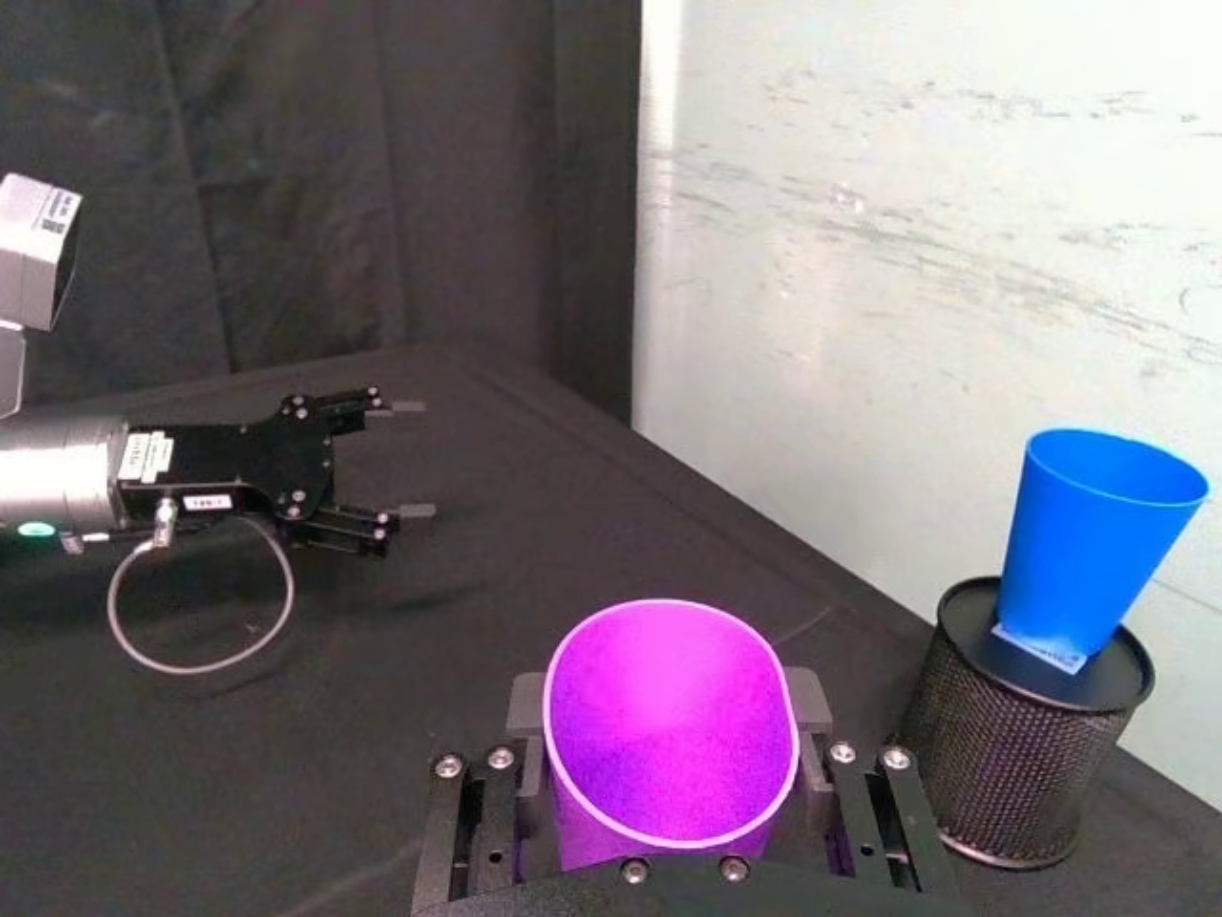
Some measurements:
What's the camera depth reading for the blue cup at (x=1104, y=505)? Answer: Roughly 27.3 centimetres
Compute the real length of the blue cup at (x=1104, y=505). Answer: Roughly 9.1 centimetres
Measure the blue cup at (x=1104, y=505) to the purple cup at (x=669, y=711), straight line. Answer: Roughly 20.0 centimetres
